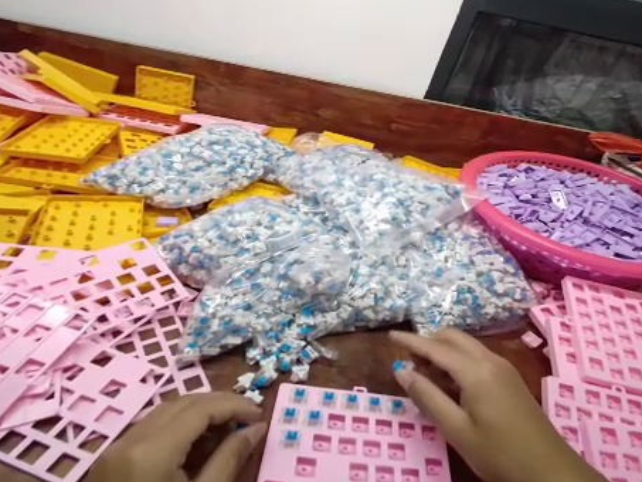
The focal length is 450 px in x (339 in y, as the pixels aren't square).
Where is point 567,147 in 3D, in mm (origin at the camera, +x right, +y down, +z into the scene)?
(493, -242, 823)

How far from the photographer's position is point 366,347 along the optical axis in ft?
1.687

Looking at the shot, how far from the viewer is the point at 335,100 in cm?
77.2

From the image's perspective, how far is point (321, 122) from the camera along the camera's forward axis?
2.669 ft

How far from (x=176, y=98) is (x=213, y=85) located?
0.273 ft

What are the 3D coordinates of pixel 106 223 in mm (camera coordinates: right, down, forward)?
(-248, -35, 565)

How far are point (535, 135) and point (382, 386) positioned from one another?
2.124 feet

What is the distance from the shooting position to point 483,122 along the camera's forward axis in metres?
0.769

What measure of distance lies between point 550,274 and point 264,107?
611 mm

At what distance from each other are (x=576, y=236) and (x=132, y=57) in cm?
84.0

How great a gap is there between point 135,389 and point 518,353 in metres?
0.372

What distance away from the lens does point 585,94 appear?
0.819m

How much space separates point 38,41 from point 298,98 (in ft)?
1.542

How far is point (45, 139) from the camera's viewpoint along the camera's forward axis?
653 millimetres

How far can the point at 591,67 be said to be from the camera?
2.551ft

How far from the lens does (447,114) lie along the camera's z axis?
75.6cm

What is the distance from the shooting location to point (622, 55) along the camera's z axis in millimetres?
741

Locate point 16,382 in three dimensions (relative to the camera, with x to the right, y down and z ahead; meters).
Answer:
(-0.217, 0.125, 0.401)
